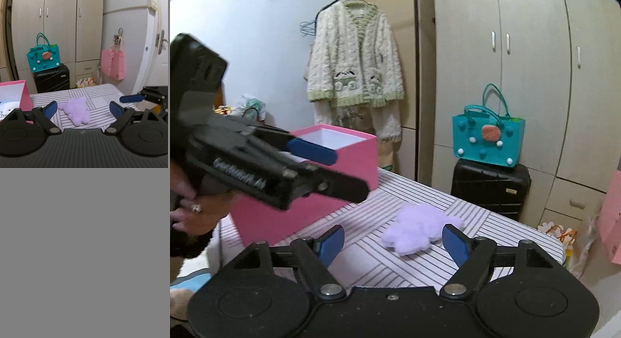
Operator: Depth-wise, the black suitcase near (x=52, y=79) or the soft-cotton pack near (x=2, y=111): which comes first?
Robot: The soft-cotton pack
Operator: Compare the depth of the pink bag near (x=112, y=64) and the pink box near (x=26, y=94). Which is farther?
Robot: The pink bag
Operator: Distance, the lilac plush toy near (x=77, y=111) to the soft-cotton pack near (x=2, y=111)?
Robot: 25.1 cm
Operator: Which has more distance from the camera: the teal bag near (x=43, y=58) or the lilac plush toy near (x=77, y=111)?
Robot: The teal bag
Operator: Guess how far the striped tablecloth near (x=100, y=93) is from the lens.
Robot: 41.5 cm
